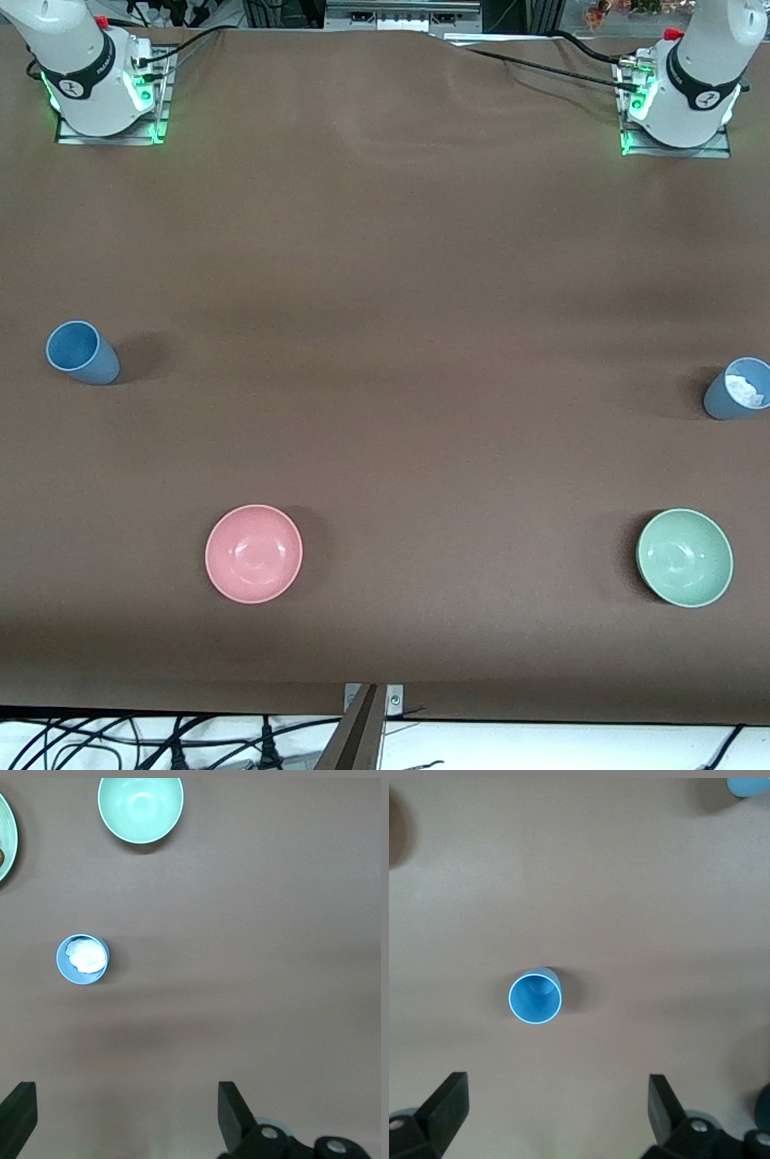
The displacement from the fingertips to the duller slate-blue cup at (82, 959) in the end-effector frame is 10.7 cm left, 5.0 cm up and 39.6 cm forward.
